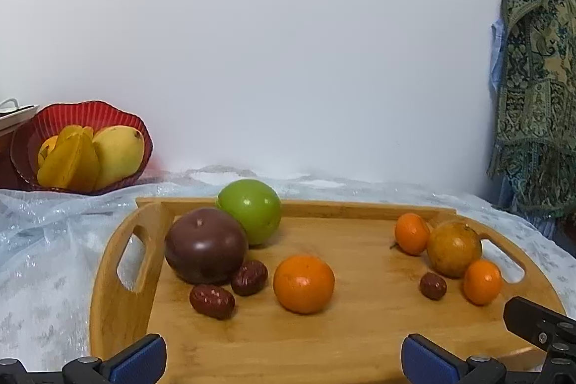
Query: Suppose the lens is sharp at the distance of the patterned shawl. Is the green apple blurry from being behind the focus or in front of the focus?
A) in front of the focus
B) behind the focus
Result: A
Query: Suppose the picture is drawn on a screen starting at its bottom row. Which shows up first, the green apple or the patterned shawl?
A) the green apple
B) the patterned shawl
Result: A
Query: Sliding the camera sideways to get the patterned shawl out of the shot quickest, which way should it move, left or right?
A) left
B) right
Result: A
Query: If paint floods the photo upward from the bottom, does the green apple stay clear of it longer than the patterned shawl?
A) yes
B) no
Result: B
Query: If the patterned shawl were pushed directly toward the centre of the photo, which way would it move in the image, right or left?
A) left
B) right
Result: A
